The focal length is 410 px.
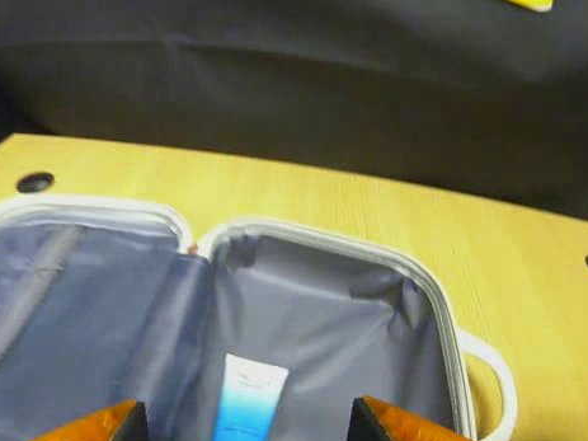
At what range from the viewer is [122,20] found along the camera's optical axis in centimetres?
44.9

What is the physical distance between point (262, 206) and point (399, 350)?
26.6 centimetres

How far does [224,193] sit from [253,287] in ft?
0.632

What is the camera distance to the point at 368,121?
1.789ft

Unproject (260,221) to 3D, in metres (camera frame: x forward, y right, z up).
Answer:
(0.359, -0.029, -0.001)

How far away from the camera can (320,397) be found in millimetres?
285

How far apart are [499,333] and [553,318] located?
10.4cm

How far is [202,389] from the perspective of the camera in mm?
261

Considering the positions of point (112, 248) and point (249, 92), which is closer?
point (112, 248)

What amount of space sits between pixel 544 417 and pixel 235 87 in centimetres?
58.1

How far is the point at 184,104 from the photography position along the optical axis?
0.533 metres

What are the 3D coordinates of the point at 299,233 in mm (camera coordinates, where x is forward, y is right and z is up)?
(361, 5, -13)

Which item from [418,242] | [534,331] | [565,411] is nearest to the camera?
[565,411]

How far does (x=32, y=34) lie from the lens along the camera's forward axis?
0.440m

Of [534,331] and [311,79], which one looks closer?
[534,331]

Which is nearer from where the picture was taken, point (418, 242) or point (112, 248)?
point (112, 248)

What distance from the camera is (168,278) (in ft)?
0.931

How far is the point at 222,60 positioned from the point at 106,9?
189 mm

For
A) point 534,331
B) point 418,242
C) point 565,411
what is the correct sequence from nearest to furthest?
point 565,411, point 534,331, point 418,242

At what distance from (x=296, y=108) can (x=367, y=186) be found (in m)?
0.166

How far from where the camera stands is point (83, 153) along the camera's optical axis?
535 mm

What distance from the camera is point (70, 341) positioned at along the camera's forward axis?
0.778 feet

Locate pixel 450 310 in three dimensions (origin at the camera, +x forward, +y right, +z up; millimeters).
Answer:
(300, 127, -80)
